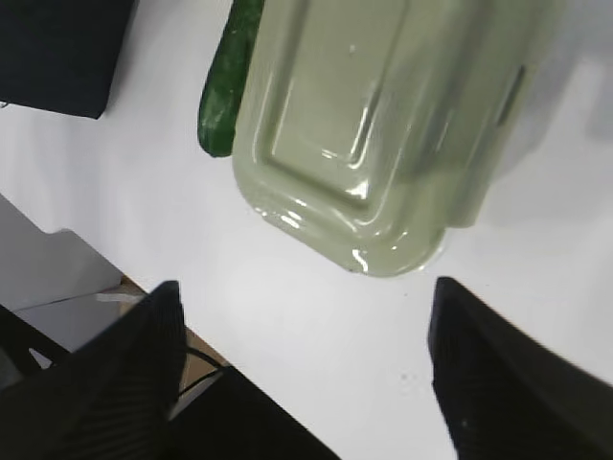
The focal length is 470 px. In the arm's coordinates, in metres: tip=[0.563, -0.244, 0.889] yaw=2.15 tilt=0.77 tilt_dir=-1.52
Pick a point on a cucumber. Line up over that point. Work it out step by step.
Cucumber: pixel (224, 88)
Where the gripper would land: (396, 278)
Gap right in the image ≈ -0.107 m
Gap up in the image ≈ 0.079 m
Image right, in the arm's axes = (cos(yaw), sin(yaw)) = (cos(2.15), sin(2.15)) = (-0.547, 0.837)
Image up, in the arm's axes = (-sin(yaw), cos(yaw)) = (-0.837, -0.547)
Move = gap right × image right + gap up × image up = -0.107 × (-0.547, 0.837) + 0.079 × (-0.837, -0.547) = (-0.008, -0.133) m
Goal = tip + move = (0.563, -0.244) + (-0.008, -0.133) = (0.555, -0.377) m
Distance to move = √((-0.008)² + (-0.133)²) = 0.133 m
Lined up before the move (within 0.02 m)? 0.133 ≥ 0.02, so no
